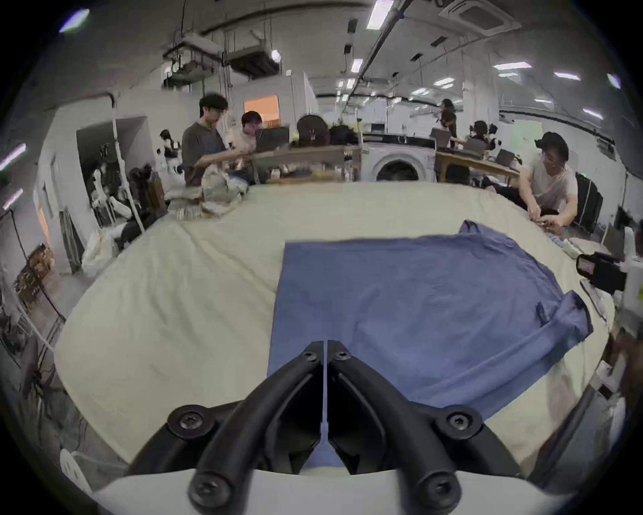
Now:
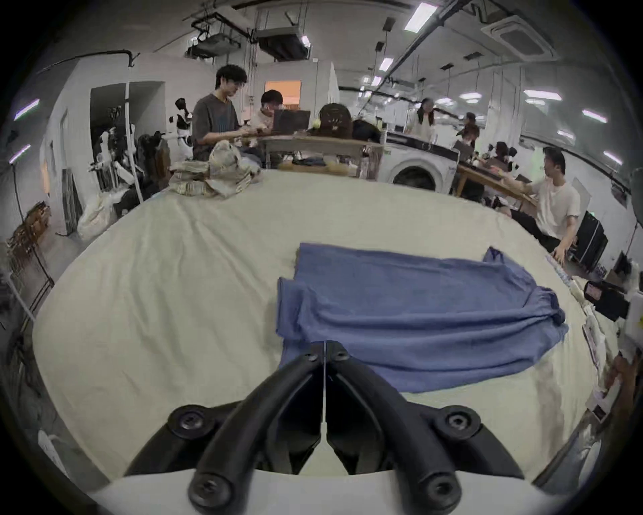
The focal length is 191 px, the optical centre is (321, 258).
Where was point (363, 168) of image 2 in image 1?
[348, 171]
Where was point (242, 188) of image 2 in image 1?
[234, 206]
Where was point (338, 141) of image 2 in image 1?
[319, 149]
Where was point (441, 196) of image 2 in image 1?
[423, 185]
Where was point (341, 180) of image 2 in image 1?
[326, 185]
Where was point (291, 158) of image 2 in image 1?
[278, 172]
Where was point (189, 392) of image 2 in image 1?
[202, 366]
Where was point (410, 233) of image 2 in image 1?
[386, 221]
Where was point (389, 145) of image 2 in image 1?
[366, 145]
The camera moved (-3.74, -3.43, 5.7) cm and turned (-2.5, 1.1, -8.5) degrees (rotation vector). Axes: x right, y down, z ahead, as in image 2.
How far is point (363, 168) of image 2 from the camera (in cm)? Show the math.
In image 1: (348, 171)
Lens distortion: too large to triangulate
Estimated depth ~ 143.9 cm
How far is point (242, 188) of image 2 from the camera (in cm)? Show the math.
In image 1: (234, 206)
Lens distortion: too large to triangulate
Estimated depth ~ 58.8 cm
